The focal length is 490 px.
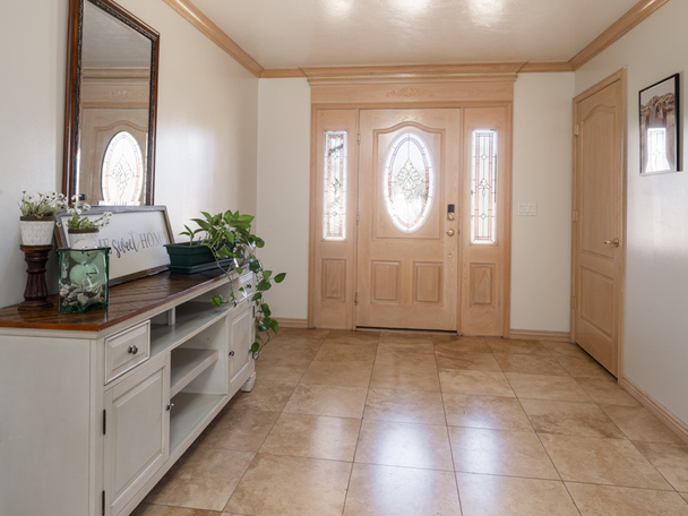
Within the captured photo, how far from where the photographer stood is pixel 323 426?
9.56 ft

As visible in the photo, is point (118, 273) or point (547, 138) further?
point (547, 138)

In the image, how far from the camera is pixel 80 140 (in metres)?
2.16

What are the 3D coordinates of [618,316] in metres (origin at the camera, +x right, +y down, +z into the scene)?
(1.97, 0.40, 3.62)

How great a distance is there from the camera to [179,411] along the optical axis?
2653mm

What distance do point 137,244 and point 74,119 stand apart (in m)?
0.83

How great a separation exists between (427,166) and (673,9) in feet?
7.65

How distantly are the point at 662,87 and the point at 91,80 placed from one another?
3.13 meters

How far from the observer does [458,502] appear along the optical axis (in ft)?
7.28

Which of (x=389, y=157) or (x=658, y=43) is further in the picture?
(x=389, y=157)

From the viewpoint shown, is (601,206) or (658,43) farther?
(601,206)

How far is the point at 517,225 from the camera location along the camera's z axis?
4.67 meters

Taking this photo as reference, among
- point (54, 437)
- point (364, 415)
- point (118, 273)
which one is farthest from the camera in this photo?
point (364, 415)

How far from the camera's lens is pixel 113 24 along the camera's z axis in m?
2.34

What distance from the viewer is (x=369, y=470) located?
2.46 meters

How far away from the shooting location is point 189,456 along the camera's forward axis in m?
2.58

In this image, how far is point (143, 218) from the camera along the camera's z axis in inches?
111

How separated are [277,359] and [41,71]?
9.02ft

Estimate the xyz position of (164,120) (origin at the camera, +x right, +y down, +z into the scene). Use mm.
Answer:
(-1113, -862, 2970)

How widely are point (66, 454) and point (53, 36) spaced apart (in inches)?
64.4

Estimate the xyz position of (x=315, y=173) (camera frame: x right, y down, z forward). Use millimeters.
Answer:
(-289, -860, 4855)

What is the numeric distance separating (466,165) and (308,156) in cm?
155

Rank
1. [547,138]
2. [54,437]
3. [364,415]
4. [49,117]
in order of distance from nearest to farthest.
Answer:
1. [54,437]
2. [49,117]
3. [364,415]
4. [547,138]
